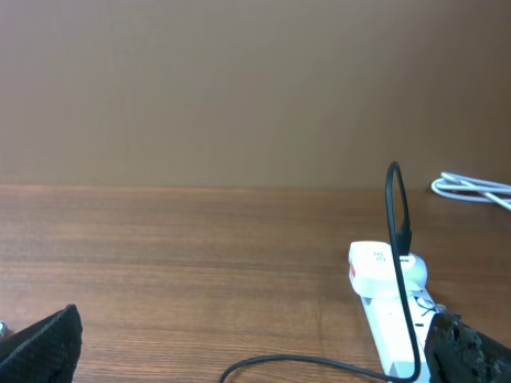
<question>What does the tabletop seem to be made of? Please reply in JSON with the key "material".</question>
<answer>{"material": "wood"}</answer>
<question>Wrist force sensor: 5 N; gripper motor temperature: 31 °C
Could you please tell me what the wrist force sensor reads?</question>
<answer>5 N</answer>
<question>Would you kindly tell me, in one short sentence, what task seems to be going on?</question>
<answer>The robot seems to be plugging a cable into a white device or unplugging it.</answer>
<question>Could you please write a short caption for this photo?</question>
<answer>Black cable and white device on a table</answer>
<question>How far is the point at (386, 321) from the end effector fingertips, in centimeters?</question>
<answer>26.7</answer>
